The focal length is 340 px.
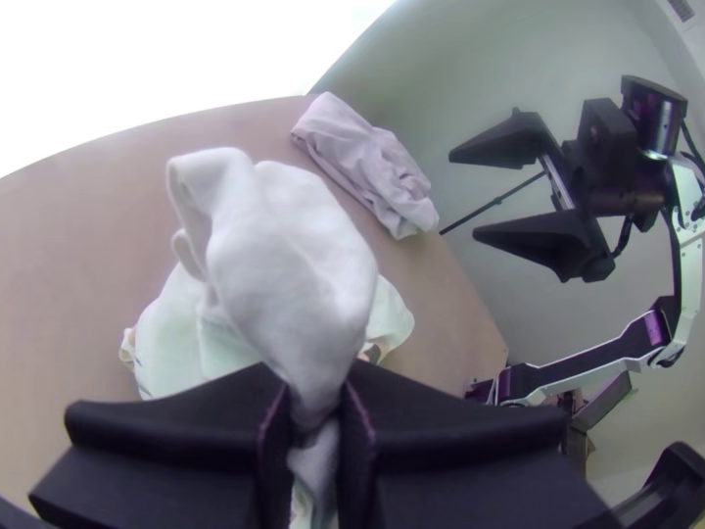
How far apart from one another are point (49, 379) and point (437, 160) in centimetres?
190.2

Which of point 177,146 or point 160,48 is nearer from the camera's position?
point 177,146

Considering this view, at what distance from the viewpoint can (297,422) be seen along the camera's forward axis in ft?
0.244

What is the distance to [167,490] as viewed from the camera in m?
0.031

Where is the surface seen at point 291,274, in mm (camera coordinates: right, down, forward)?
(-14, 2, 76)

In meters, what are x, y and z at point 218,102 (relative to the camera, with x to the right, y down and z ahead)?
(-0.338, -0.429, 0.760)

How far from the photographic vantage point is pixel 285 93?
94.5cm

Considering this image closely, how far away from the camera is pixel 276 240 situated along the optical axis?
7.7 centimetres

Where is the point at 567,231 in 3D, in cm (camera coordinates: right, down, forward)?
(14.7, -2.3, 19.6)

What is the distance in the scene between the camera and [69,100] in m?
0.385

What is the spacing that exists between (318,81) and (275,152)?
26.19 inches

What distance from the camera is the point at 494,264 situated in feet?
5.785

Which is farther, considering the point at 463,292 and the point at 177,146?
the point at 463,292

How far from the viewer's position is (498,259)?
1.736 m

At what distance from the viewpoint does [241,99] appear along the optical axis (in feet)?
2.692

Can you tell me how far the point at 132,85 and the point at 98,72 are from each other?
102 mm

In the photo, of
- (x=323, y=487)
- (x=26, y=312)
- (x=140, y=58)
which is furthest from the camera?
(x=140, y=58)

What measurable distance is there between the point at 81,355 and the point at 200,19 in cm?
60.2

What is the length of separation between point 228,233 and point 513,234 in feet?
0.646

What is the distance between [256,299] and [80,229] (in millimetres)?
314

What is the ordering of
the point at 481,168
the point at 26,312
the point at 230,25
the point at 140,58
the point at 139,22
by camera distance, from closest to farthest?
the point at 26,312 < the point at 139,22 < the point at 140,58 < the point at 230,25 < the point at 481,168

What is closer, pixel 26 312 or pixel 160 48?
pixel 26 312

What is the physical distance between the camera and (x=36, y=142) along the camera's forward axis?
386 mm
